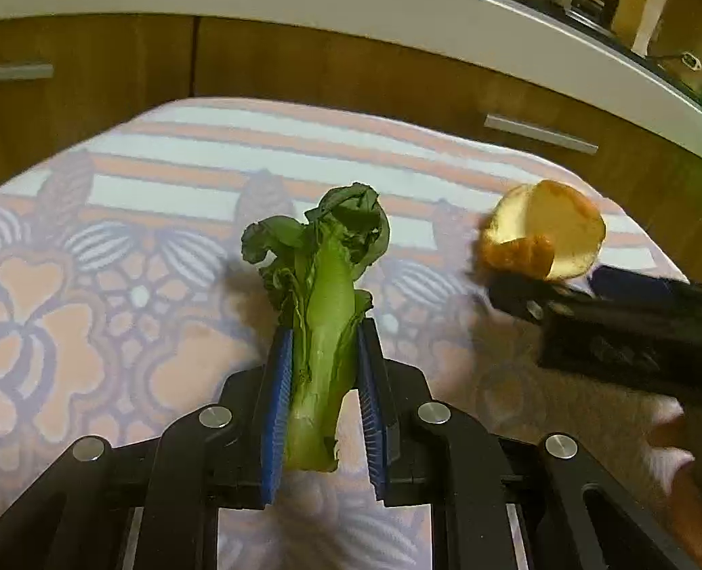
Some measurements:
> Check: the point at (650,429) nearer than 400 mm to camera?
yes
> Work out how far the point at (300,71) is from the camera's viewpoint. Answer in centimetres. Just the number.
26.0
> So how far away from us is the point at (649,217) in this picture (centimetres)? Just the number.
46.7
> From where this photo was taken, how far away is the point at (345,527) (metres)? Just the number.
0.118
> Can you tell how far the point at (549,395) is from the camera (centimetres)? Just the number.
17.0
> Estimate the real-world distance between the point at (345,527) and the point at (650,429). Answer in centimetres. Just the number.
16.9
